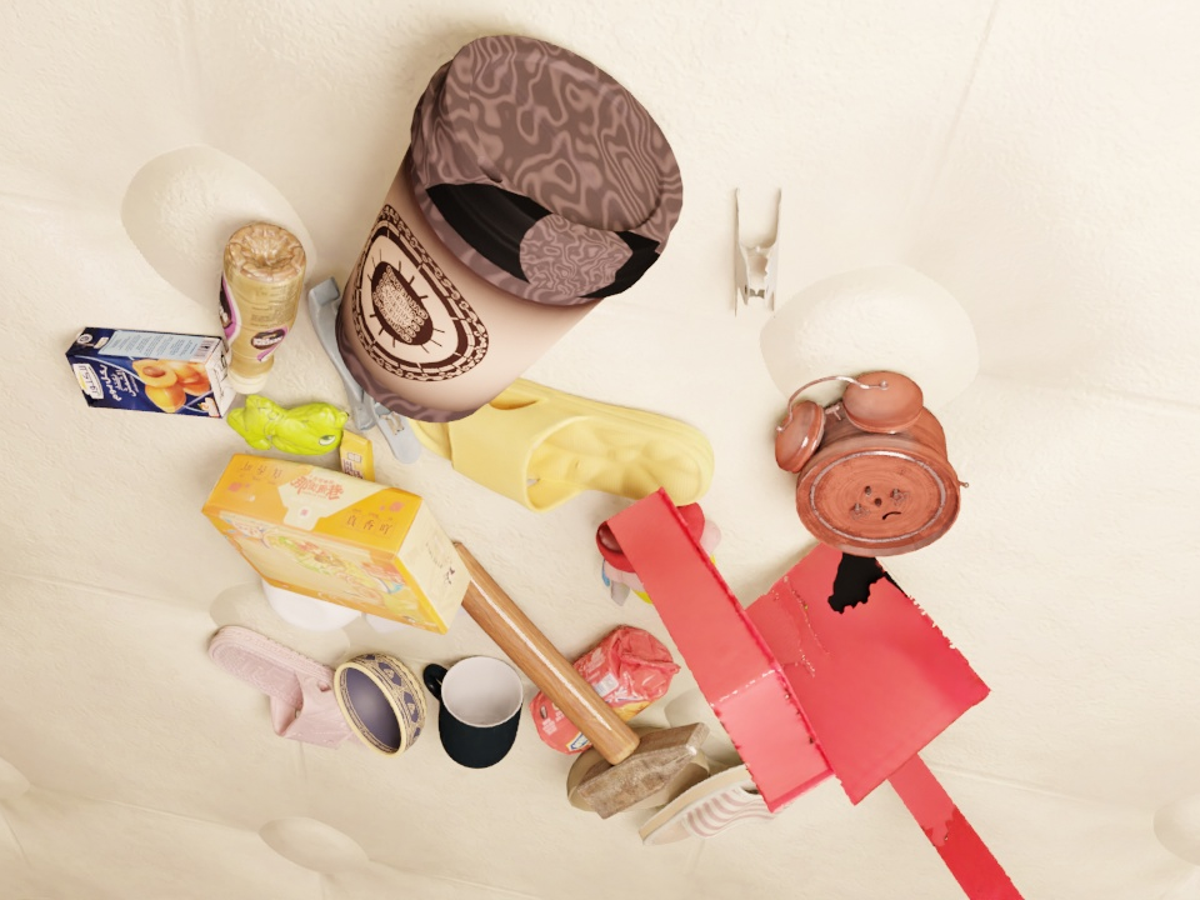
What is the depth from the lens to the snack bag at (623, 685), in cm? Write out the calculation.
Opposite edges: (542, 740), (662, 643)
Physical size across the view ≈ 15.3 cm
Apparent size = sqrt((662 - 542)^2 + (740 - 643)^2) = 154 px
Focal length ≈ 1150 px
Depth = focal length * physical size / apparent size = 1150 * 15.3 / 154 = 114.3 cm
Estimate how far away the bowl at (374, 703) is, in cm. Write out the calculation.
Opposite edges: (383, 652), (383, 753)
Physical size across the view ≈ 10.7 cm
Apparent size = 753 - 652 = 101 px
Depth = focal length * physical size / apparent size = 1150 * 10.7 / 101 = 121.8 cm
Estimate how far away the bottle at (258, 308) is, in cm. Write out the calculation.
Opposite edges: (267, 222), (253, 393)
Physical size across the view ≈ 13.5 cm
Apparent size = sqrt((267 - 253)^2 + (393 - 222)^2) = 172 px
Depth = focal length * physical size / apparent size = 1150 * 13.5 / 172 = 90.3 cm
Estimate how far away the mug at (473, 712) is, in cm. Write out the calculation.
Opposite edges: (473, 656), (474, 769)
Physical size across the view ≈ 11.9 cm
Apparent size = sqrt((474 - 473)^2 + (769 - 656)^2) = 113 px
Depth = focal length * physical size / apparent size = 1150 * 11.9 / 113 = 121.1 cm
